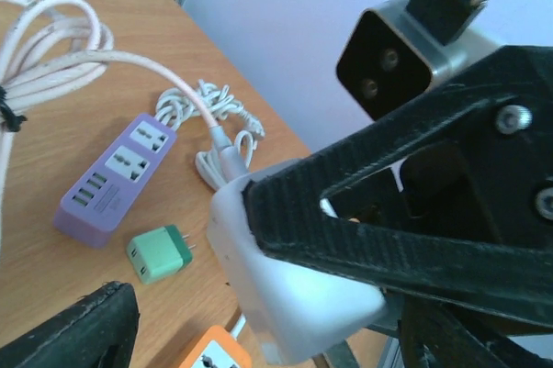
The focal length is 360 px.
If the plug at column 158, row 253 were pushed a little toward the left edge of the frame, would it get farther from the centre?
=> Yes
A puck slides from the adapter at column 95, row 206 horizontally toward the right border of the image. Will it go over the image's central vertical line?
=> Yes
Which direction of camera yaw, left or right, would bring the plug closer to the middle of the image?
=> Left
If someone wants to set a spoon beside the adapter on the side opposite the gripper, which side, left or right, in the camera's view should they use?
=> Left
